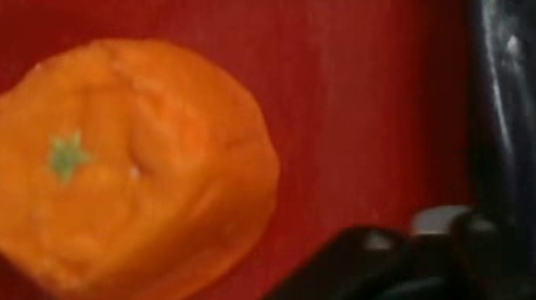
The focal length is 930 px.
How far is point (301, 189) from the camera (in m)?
0.23
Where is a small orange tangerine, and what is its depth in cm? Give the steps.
Pixel: (121, 175)
Opposite edges: (14, 267), (236, 79)
Size in the image = sqrt((236 - 14)^2 + (267 - 79)^2) = 291 px
Actual size ≈ 6.3 cm
Depth = focal length * actual size / size in the image = 930 * 6.3 / 291 = 20.1 cm
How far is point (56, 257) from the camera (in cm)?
19.2
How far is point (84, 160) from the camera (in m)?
0.20
